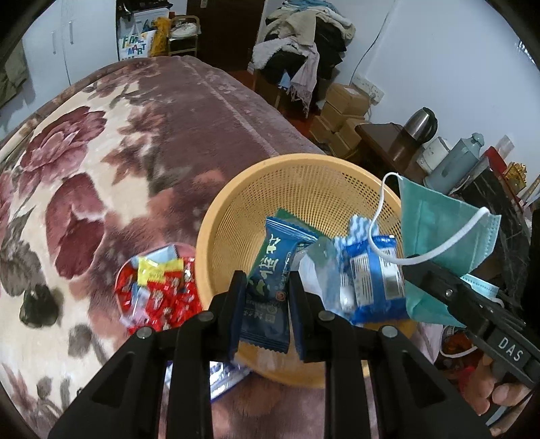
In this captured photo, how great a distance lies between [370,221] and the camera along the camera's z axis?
27.6cm

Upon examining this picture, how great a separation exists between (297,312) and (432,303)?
0.360 feet

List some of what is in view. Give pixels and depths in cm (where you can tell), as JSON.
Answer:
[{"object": "bed", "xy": [101, 162], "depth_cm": 32.6}, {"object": "dark blue snack packet", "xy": [270, 280], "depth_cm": 11.4}, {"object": "clear plastic bag", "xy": [317, 266]}]

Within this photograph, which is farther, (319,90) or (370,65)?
(319,90)

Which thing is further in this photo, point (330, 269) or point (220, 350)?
point (330, 269)

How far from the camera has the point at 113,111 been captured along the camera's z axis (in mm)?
409

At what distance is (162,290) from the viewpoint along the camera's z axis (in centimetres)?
22.0

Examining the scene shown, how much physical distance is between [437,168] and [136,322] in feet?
3.352

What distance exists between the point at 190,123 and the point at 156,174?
16.3 cm

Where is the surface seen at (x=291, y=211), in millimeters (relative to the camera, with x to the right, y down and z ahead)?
(32, -20, 300)

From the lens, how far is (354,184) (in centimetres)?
27.3

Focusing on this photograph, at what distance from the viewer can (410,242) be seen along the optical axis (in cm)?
11.2

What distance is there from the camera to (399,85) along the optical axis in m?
0.858

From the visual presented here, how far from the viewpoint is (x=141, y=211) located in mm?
286

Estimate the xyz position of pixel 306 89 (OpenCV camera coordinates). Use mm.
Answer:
(233, -864, 1104)

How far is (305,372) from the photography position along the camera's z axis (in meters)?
0.151

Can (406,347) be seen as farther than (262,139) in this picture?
No

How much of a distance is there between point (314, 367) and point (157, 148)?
44.4cm
